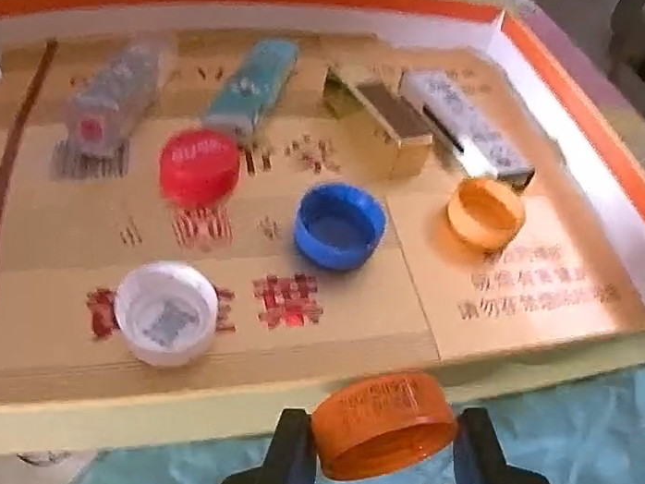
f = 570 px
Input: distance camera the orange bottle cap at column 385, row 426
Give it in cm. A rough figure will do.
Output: Approx. 11 centimetres.
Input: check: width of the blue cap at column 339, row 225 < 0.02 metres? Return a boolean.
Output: False
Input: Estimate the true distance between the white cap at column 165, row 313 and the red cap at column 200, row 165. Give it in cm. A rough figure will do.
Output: Approx. 6 centimetres.
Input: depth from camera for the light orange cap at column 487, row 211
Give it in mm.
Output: Approx. 225 millimetres.
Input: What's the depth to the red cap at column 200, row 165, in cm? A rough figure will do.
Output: Approx. 19 centimetres.
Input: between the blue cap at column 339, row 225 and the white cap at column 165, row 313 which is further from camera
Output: The blue cap.
